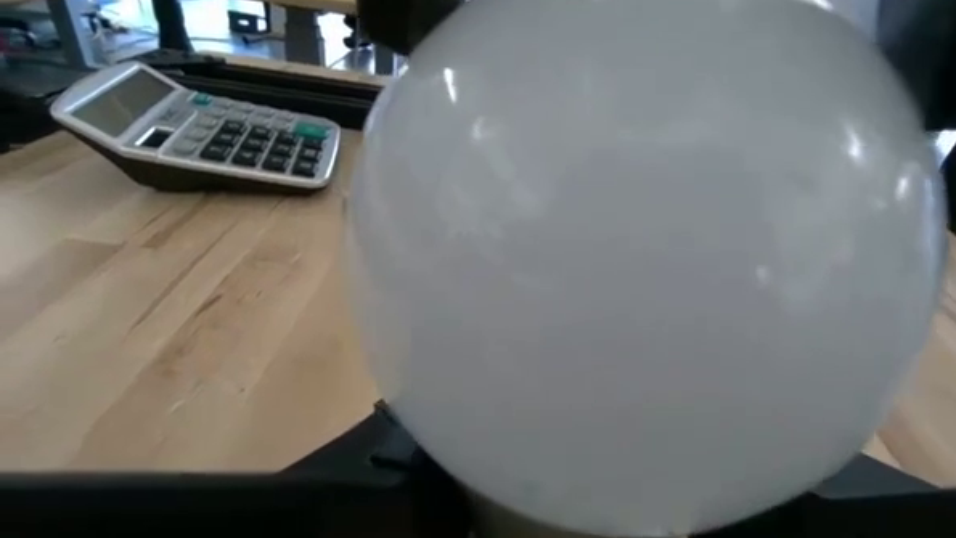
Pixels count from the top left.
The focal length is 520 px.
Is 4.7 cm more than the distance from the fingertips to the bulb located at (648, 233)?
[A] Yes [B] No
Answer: [B] No
